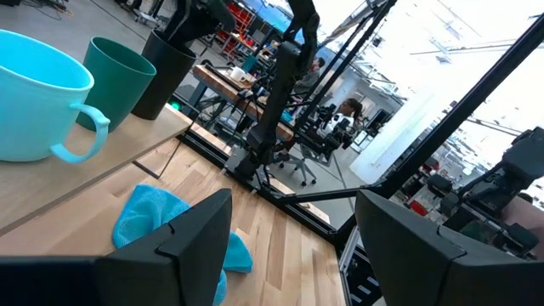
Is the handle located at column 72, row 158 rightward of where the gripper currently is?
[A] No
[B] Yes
[A] No
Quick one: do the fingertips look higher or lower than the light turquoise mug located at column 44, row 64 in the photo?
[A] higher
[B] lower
[B] lower
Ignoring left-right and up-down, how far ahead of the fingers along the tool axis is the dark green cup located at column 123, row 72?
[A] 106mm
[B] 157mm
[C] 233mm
[C] 233mm
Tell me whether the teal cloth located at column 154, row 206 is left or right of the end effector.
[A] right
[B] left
[B] left
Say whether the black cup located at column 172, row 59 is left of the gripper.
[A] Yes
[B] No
[A] Yes
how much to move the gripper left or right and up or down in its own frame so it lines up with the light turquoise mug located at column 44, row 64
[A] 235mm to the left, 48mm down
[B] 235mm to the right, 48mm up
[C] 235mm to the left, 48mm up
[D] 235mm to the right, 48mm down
[C] 235mm to the left, 48mm up
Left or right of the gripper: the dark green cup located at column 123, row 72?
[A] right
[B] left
[B] left
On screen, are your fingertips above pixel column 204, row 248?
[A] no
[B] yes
[B] yes
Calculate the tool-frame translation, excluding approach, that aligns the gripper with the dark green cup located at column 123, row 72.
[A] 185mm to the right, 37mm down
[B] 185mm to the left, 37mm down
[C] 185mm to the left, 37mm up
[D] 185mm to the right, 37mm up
[C] 185mm to the left, 37mm up
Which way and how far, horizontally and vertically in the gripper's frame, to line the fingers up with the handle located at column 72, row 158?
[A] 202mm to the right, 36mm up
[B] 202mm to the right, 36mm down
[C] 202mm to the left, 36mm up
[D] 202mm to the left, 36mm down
[D] 202mm to the left, 36mm down
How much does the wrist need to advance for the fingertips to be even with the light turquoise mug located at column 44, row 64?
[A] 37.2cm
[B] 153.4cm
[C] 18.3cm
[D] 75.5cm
[C] 18.3cm
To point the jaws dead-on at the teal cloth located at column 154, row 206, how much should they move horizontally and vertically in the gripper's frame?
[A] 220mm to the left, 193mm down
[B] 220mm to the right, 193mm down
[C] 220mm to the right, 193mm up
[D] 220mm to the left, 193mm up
[A] 220mm to the left, 193mm down
